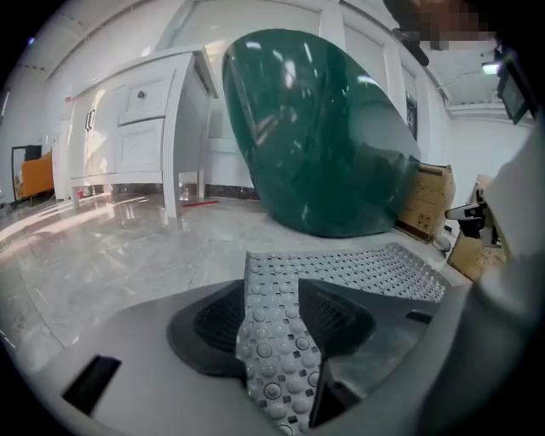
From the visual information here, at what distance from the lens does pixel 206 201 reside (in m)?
0.790

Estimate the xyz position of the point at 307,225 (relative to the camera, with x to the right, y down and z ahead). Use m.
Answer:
(0.144, 0.027, 0.489)

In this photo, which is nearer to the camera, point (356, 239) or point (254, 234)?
point (254, 234)

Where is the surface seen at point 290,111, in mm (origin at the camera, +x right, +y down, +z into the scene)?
(54, -286, 287)

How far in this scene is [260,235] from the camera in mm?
463

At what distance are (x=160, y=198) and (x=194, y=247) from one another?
0.707 m

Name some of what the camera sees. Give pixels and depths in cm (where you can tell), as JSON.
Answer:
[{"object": "white cabinet", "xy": [145, 119]}, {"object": "mat", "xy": [375, 269], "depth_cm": 31.5}]

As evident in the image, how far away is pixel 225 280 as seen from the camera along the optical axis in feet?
0.820

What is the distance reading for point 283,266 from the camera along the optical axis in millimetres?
316

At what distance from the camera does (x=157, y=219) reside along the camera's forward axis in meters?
0.461

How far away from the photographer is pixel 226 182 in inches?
35.67

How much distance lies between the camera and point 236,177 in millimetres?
899

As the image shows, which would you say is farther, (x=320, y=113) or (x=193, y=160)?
(x=193, y=160)

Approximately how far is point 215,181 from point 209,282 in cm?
82.2

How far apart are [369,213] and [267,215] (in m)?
0.481

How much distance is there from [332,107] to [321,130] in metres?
0.069

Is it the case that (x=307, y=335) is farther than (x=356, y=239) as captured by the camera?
No

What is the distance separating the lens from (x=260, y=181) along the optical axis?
0.494 meters
